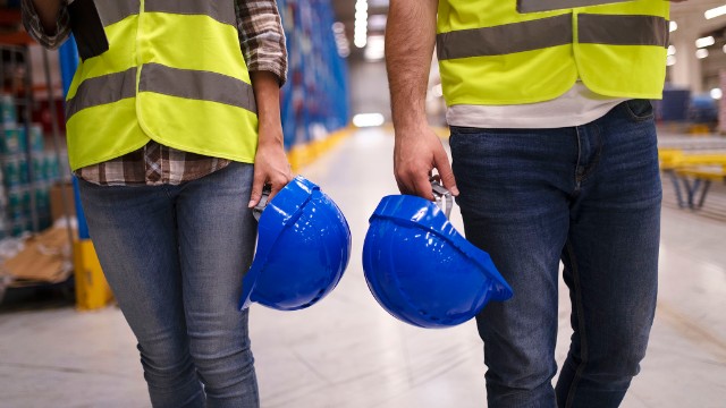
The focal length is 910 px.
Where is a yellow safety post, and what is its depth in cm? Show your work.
Location: (89, 278)
Edge pixels: (81, 239), (95, 308)
Size in pixels = √((95 - 81)² + (308 - 239)²) = 70 px
Real size ≈ 34.0 cm
Distance = focal length × real size / size in pixels = 910 × 34.0 / 70 = 442.0 cm
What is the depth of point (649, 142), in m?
1.993
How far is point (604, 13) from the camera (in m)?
1.898
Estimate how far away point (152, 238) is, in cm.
209.6
